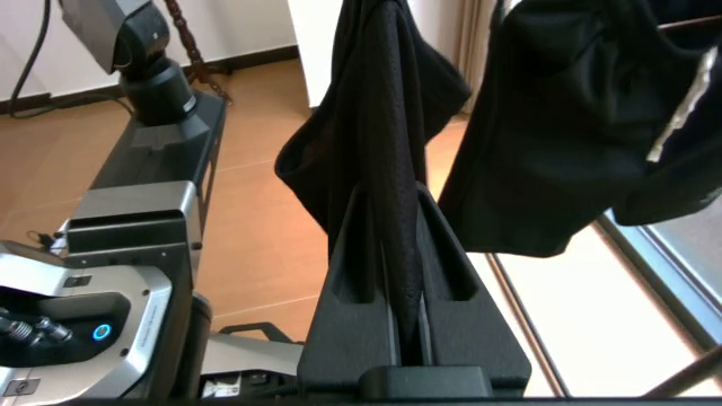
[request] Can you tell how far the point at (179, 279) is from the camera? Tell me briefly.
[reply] It's 40.3 cm away.
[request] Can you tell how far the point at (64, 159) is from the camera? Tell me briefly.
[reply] It's 198.5 cm away.
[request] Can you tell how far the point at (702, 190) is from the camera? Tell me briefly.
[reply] It's 52.7 cm away.
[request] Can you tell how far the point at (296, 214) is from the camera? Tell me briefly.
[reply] It's 149.8 cm away.
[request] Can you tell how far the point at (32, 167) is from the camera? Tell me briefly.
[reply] It's 197.2 cm away.
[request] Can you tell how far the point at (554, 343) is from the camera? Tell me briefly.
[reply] It's 107.1 cm away.
